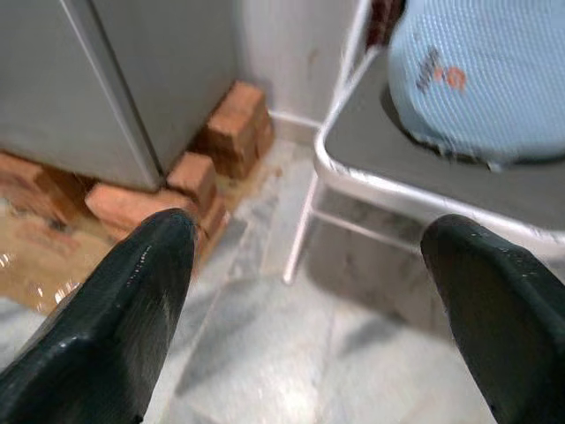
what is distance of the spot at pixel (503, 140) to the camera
Looks like 44.9 cm.
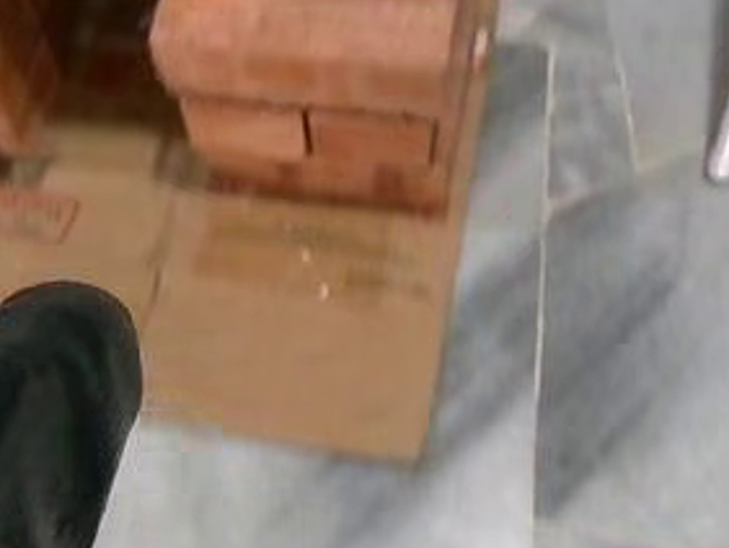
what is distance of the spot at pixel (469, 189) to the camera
Looks like 86.5 cm.
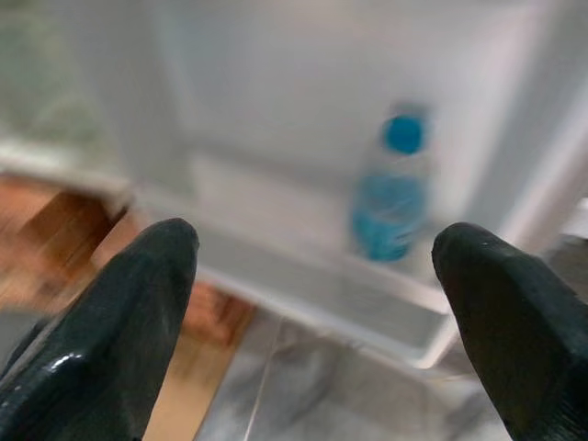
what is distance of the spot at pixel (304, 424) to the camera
Looks like 62.9 cm.
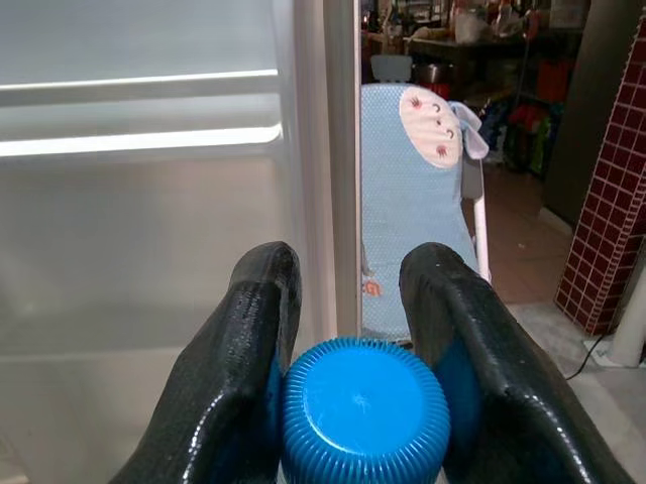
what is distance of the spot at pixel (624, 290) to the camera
Looks like 115.9 cm.
